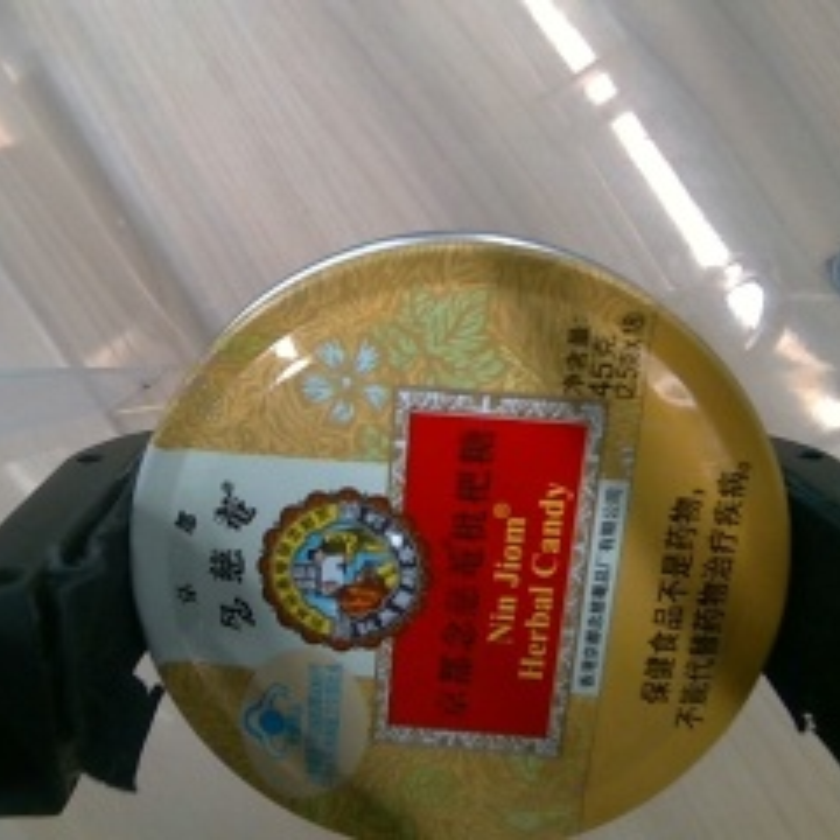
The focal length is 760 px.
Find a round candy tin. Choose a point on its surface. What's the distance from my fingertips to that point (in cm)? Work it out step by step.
Where the fingertips would meet: pixel (433, 464), depth ~ 11.2 cm
Round candy tin: pixel (460, 509), depth ~ 6.7 cm
Forward = object depth - fingertip depth = 6.7 - 11.2 = -4.5 cm
Right of the fingertips ~ -0.1 cm
Down from the fingertips ~ 0.1 cm
Total distance = sqrt(forward**2 + right**2 + down**2) = sqrt((-4.5)**2 + (-0.1)**2 + 0.1**2) = 4.5 cm
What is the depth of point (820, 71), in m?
0.154
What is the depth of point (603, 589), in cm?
6.7
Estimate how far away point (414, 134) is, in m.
0.157
